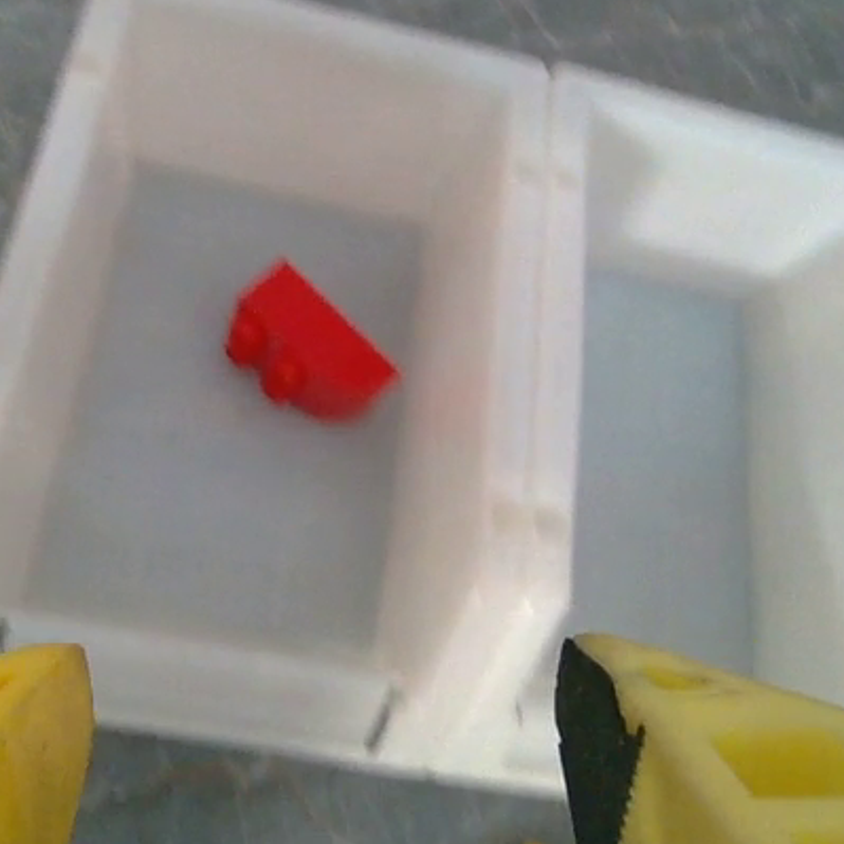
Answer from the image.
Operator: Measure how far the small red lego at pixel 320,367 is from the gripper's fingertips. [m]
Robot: approximately 0.140 m
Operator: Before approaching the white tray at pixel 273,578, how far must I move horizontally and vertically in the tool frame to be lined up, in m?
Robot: 0.011 m to the left, then 0.086 m down
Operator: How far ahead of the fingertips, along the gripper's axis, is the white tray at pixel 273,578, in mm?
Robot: approximately 122 mm
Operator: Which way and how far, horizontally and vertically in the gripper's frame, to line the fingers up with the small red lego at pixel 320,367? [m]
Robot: 0.002 m to the right, then 0.026 m down
